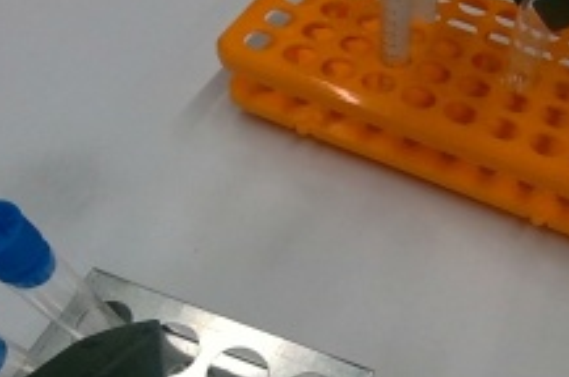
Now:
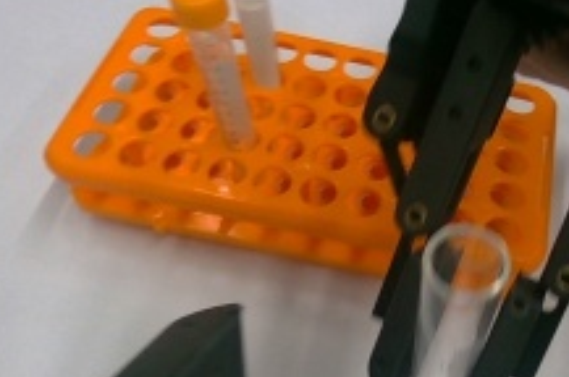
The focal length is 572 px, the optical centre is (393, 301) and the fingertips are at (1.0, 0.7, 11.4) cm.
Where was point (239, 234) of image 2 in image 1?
[375, 145]
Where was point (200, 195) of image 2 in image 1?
[352, 98]
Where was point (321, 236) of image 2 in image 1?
[454, 154]
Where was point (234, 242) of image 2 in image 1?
[367, 153]
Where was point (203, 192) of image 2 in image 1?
[355, 96]
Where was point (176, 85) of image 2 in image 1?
[340, 6]
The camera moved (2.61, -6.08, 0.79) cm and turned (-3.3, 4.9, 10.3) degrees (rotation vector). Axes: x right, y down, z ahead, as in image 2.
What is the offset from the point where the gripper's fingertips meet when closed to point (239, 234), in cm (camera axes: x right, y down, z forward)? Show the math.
Same point in image 1: (375, 145)
Lens distortion: small
Corrected for the turn = (375, 145) rotated by (3.3, -4.9, -10.3) degrees = (294, 118)
Parallax in y = 118 − 234 = -116 px
Pixels from centre = 118 − 301 = -183 px
Depth = (focal length × move down − pixels from centre × move ahead) ÷ parallax = (572 × (-6.08) − (-183) × 0.79) ÷ (-116) = (-3477.76 − (-144.57)) ÷ (-116) = -3333.19 ÷ (-116) = 28.7 cm
Right of the camera = (x − centre x) × depth ÷ focal length = (239 − 393) × 28.7 ÷ 572 = -7.7 cm
Down from the camera = (y − centre y) × depth ÷ focal length = (234 − 301) × 28.7 ÷ 572 = -3.4 cm
Offset = (right, down, depth) − fingertips = (-7.7, -3.4, 28.7) − (1.0, 0.7, 11.4) = (-8.7, -4.1, 17.3) cm
Between the fingers? no
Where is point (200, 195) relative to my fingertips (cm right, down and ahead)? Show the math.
Same point in image 1: (352, 98)
Lens distortion: small
Corrected for the turn = (352, 98) rotated by (3.3, -4.9, -10.3) degrees = (261, 73)
Parallax in y = 73 − 195 = -122 px
Pixels from centre = 73 − 301 = -228 px
Depth = (focal length × move down − pixels from centre × move ahead) ÷ parallax = (572 × (-6.08) − (-228) × 0.79) ÷ (-122) = (-3477.76 − (-180.12)) ÷ (-122) = -3297.64 ÷ (-122) = 27.0 cm
Right of the camera = (x − centre x) × depth ÷ focal length = (200 − 393) × 27.0 ÷ 572 = -9.1 cm
Down from the camera = (y − centre y) × depth ÷ focal length = (195 − 301) × 27.0 ÷ 572 = -5.0 cm
Offset = (right, down, depth) − fingertips = (-9.1, -5.0, 27.0) − (1.0, 0.7, 11.4) = (-10.1, -5.7, 15.6) cm
Between the fingers? no
